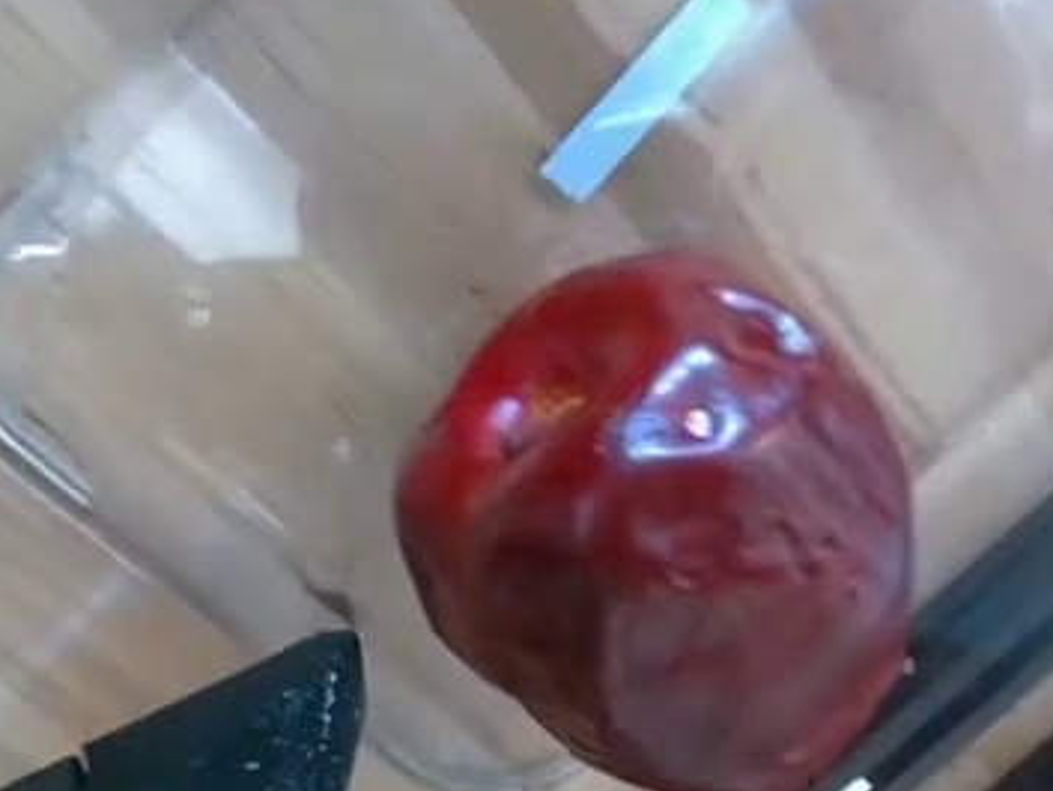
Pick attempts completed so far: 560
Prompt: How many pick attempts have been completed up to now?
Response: 560 pick attempts have been completed so far.

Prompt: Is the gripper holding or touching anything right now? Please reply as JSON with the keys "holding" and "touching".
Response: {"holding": null, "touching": "unclear"}

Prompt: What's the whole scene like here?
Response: A glossy, dented red object resembling a fruit sits in what appears to be a see-through container, with a wood-like surface showing through it. Bright reflections and a pale blue strip appear nearby. Dark pieces that look like gripper fingers come in from the lower left and the right.

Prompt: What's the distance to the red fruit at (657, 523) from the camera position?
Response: approximately 117 millimeters

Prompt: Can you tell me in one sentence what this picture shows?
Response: It's a close view of a shiny, wrinkled, round red object that looks like a fruit, in what looks like a clear container, with dark gripper parts at the edges.

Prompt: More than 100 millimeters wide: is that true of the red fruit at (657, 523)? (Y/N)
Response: N

